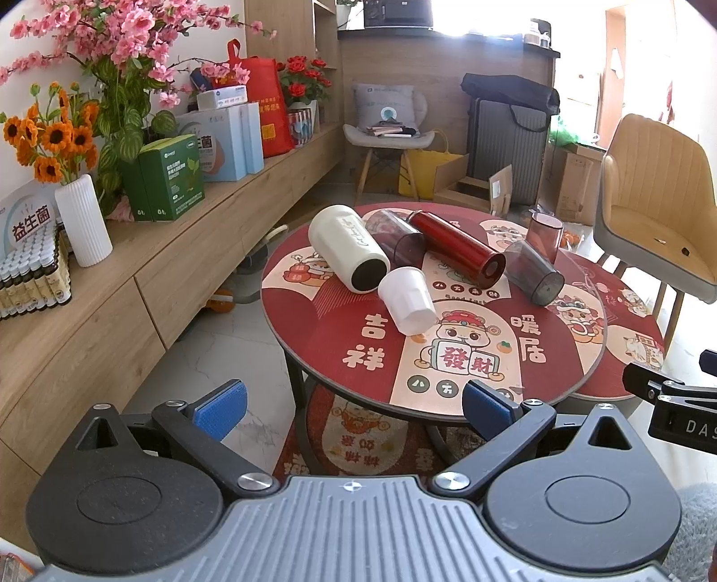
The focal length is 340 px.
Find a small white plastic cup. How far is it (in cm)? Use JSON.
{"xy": [407, 300], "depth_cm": 39.3}
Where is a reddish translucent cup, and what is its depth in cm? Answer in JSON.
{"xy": [545, 235], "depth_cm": 50.3}
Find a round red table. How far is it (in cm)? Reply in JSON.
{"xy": [358, 358], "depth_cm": 38.4}
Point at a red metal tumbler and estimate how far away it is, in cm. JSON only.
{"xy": [457, 248], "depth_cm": 50.0}
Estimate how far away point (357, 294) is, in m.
0.48
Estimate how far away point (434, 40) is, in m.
1.50
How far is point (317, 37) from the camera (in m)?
1.54
